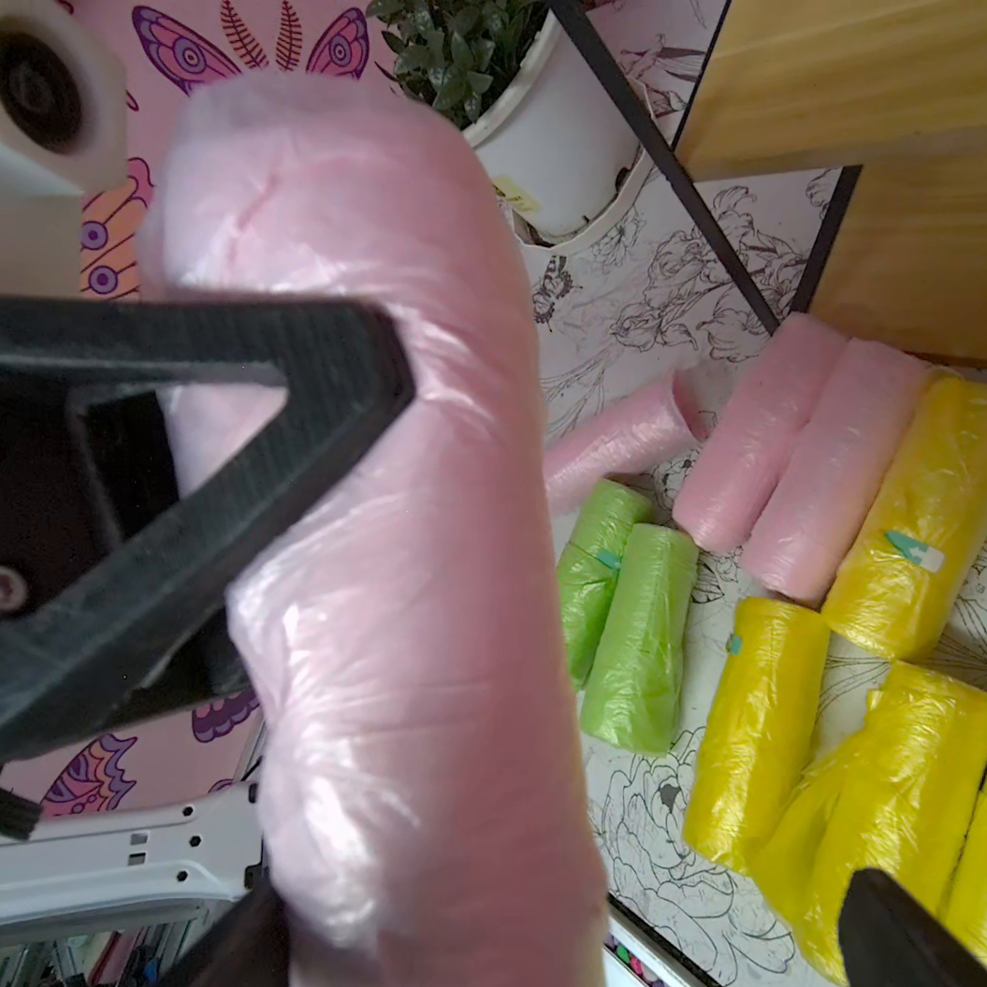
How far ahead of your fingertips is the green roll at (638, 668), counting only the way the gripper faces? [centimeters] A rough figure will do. 26cm along the approach axis.
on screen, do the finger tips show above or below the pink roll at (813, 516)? The finger tips appear below the pink roll at (813, 516) in the image.
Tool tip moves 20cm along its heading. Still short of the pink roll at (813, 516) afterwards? Yes.
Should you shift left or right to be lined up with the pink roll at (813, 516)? My answer: right.
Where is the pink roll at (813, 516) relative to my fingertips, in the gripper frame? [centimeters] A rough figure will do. Move the gripper 13cm right, 5cm down and 26cm forward.
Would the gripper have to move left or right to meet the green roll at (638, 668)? Easy: right.
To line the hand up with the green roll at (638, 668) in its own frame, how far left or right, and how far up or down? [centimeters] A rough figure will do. The gripper should go 4cm right and 15cm down.
